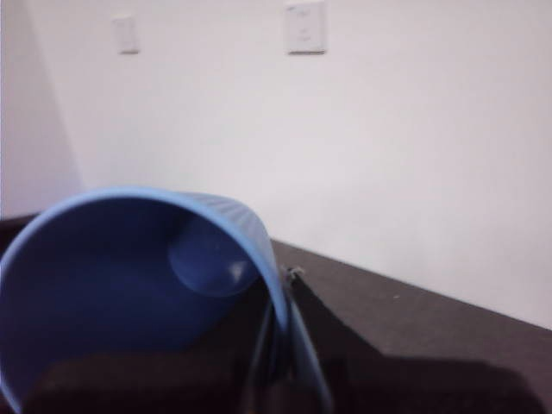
I'd like the distance from the camera to the tilted blue cup at pixel (129, 284). Use cm.
17.2 cm
I'd like the distance from the camera to the point at (395, 370). Use cm.
5.7 cm
I'd like the distance from the camera to the point at (501, 172). Use cm.
64.7 cm
I'd like the distance from the camera to the point at (291, 153). Use cm.
87.4 cm
I'd like the distance from the camera to the point at (414, 257). Use cm.
80.1 cm
I'd like the distance from the camera to the point at (331, 204). Use cm.
86.8 cm
How much further away from here is the point at (142, 91) than the point at (228, 262) (cm)?
85.1 cm
